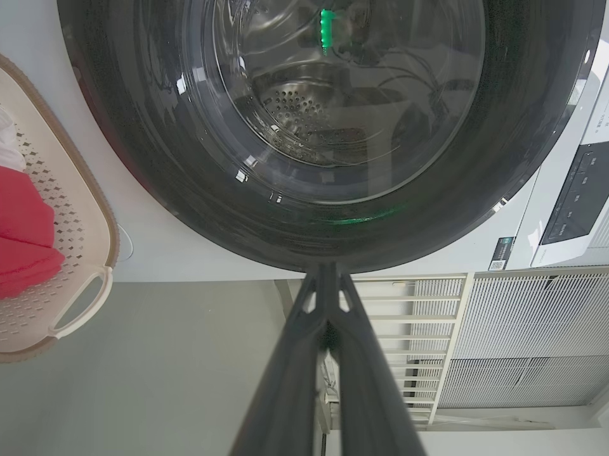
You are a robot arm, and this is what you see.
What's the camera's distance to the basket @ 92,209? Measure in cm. 44.6
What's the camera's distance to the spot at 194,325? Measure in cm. 90.3
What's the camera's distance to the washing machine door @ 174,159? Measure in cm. 37.1
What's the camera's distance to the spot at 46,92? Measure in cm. 37.0
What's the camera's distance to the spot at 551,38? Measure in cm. 25.3
